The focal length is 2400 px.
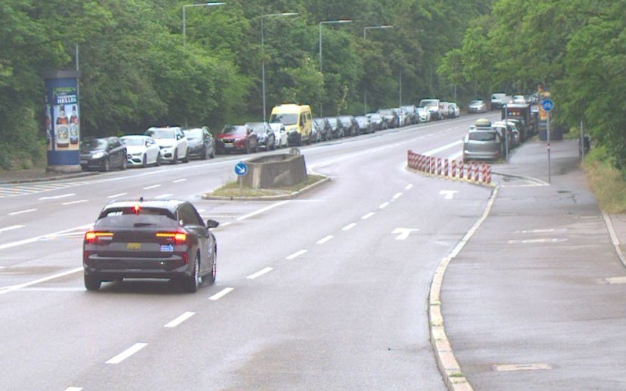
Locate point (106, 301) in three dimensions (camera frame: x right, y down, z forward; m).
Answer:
(-2.99, 1.53, 34.76)

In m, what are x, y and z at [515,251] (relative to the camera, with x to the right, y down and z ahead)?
(4.21, 1.17, 50.17)

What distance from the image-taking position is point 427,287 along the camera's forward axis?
4051 centimetres

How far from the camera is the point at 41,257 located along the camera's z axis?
154 ft

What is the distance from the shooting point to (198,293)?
3592 centimetres

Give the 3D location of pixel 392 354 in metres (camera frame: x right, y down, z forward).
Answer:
(0.87, 1.73, 26.36)

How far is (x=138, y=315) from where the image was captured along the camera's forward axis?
105ft

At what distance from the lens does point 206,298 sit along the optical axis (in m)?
36.5

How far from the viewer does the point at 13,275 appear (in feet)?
137

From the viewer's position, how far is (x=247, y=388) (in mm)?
21894

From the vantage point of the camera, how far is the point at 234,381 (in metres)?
22.3

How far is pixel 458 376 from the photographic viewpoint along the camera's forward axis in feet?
76.8
